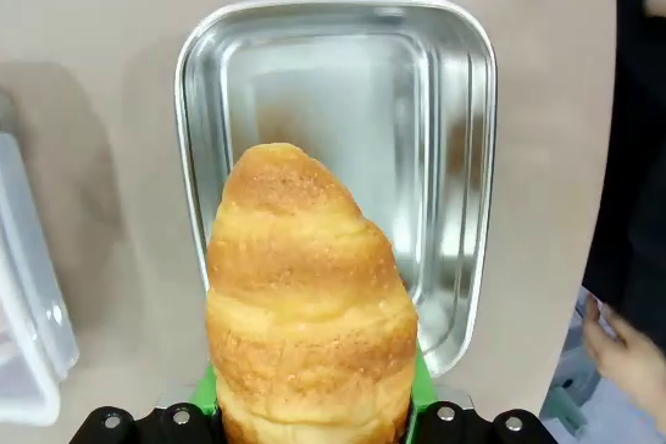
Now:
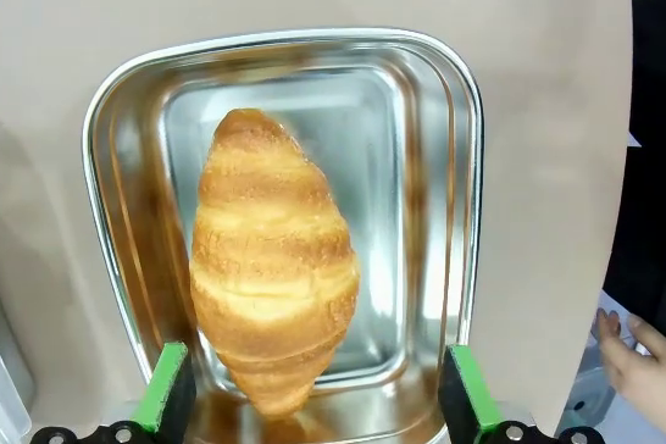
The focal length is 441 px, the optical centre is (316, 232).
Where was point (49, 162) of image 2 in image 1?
[111, 107]
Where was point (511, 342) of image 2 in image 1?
[513, 283]
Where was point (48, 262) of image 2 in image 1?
[101, 201]
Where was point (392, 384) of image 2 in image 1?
hidden
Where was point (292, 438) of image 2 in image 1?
hidden
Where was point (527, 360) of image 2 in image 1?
[527, 302]
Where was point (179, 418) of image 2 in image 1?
on the gripper
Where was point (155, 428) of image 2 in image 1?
on the gripper
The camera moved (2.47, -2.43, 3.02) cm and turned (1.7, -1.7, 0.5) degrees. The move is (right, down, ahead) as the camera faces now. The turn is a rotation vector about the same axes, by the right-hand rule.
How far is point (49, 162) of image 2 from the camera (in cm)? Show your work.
Match in image 1: (111, 107)
Lens distortion: too large to triangulate
Estimated depth ≈ 17.6 cm
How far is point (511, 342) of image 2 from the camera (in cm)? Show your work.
Match in image 1: (513, 283)
Lens distortion: too large to triangulate
Estimated depth ≈ 23.9 cm
